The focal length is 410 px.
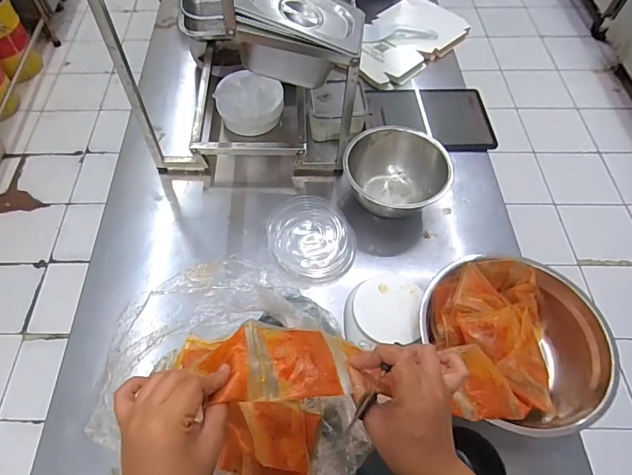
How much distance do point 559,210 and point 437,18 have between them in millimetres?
1167

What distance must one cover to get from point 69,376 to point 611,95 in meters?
2.864

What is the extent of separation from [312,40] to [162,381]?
1.599 ft

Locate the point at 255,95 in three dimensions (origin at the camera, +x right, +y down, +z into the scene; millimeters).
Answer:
(-110, -251, 745)

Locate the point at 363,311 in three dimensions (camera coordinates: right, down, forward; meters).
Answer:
(0.067, 0.107, 0.595)

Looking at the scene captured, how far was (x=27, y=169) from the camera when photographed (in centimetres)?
184.6

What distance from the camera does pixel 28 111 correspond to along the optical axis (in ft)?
7.057

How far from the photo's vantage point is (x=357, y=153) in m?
0.748

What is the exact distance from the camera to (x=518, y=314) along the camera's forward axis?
56.9 centimetres

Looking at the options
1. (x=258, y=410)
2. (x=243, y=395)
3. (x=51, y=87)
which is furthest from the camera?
(x=51, y=87)

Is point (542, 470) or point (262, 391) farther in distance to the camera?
point (542, 470)

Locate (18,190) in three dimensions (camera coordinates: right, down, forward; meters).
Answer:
(-1.383, -0.218, 1.819)

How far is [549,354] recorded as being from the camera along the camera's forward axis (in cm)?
59.8

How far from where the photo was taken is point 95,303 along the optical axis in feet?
1.985

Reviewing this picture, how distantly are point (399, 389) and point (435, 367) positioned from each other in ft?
0.155

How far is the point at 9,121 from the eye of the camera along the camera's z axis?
208.0cm

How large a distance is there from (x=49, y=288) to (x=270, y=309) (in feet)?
4.914

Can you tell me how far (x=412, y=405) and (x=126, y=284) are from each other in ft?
1.615

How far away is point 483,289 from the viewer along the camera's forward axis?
22.73 inches

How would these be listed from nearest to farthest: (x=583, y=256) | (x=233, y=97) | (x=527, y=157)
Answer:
(x=233, y=97) < (x=583, y=256) < (x=527, y=157)

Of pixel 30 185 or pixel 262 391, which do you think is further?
pixel 30 185

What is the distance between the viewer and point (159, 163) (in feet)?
2.443
